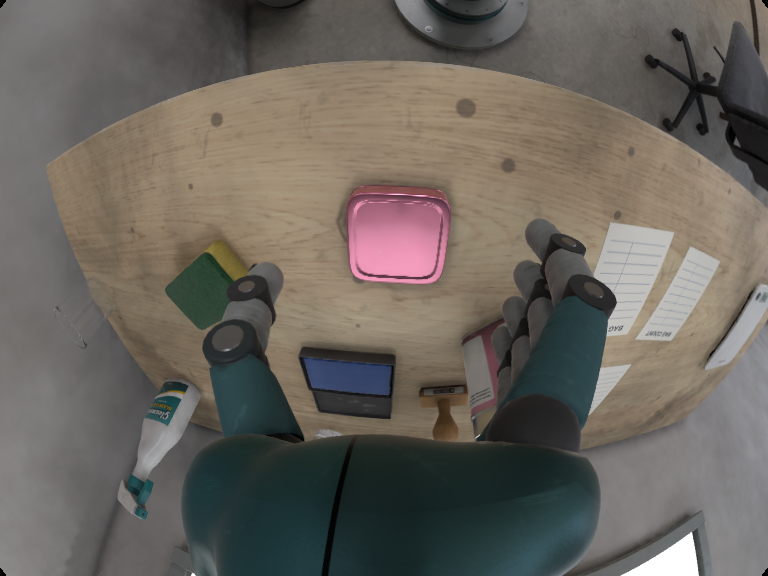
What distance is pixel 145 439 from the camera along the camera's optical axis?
313mm

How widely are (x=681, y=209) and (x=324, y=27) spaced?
3.729 feet

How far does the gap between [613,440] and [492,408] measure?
25.66 inches

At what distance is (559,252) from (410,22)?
104.4 cm

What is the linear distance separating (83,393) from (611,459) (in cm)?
122.5

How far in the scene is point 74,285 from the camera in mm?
324

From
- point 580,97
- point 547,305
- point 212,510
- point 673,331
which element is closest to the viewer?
point 212,510

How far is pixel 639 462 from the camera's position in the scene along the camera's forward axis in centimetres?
43.6

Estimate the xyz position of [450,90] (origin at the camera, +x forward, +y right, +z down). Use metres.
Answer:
(0.157, 0.045, -0.133)

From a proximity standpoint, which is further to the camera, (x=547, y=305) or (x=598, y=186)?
(x=598, y=186)

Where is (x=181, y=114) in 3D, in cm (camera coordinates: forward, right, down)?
(16.8, -17.1, -14.7)

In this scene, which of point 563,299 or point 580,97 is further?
point 580,97

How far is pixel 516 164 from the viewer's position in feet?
0.600

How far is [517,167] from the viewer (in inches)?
7.25

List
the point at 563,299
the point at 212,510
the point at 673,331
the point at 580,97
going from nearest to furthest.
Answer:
1. the point at 212,510
2. the point at 563,299
3. the point at 580,97
4. the point at 673,331

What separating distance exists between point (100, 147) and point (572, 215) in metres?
0.481

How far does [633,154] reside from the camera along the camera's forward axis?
0.157 m

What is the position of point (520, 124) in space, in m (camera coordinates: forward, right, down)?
(0.165, 0.097, -0.116)

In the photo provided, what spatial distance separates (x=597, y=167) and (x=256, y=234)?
29.7cm

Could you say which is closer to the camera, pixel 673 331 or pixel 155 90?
pixel 673 331

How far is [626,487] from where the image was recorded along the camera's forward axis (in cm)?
39.5

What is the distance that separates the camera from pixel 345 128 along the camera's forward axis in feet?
0.588

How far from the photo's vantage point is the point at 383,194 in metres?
0.190
